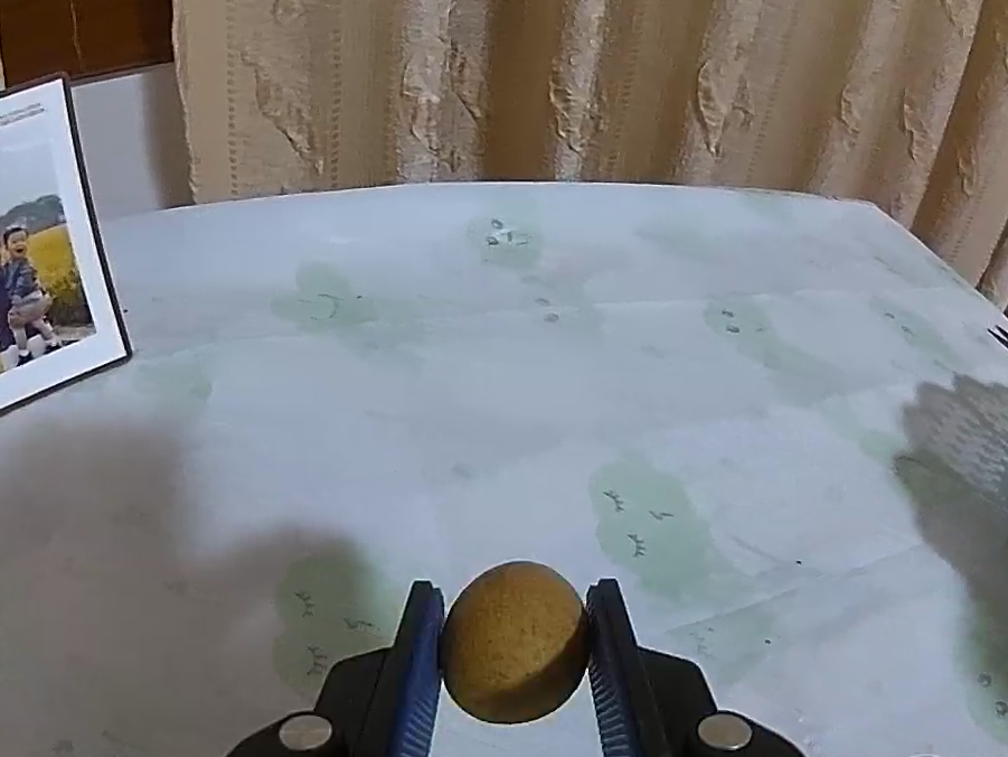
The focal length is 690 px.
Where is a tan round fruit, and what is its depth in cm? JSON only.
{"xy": [514, 642], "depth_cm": 11.0}
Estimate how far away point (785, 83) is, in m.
0.718
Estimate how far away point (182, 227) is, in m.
0.354
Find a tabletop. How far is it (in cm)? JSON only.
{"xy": [411, 403], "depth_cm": 29.9}
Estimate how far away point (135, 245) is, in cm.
34.3
